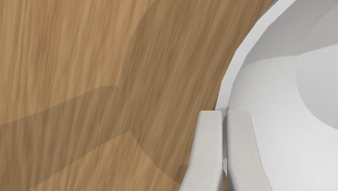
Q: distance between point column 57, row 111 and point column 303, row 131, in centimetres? 9.1 cm
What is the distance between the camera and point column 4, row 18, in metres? 0.157 m
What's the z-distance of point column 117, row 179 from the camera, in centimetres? 19.7 cm
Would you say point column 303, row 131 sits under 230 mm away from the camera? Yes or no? Yes
